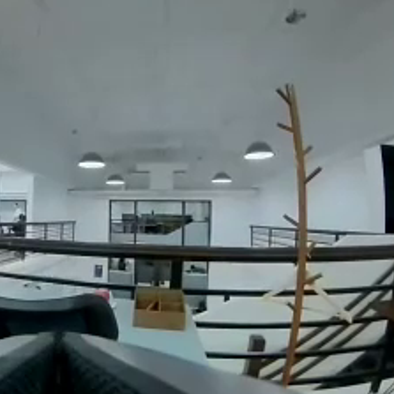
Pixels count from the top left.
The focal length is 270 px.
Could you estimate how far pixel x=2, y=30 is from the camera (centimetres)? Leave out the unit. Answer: 256.9
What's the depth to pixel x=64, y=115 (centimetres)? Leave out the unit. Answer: 527.7
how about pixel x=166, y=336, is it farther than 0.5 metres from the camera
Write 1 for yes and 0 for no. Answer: 1
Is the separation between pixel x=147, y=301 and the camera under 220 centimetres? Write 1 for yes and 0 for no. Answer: 1
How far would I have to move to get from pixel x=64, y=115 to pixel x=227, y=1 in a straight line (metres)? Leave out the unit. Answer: 3.985
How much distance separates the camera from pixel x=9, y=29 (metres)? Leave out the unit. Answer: 2.590
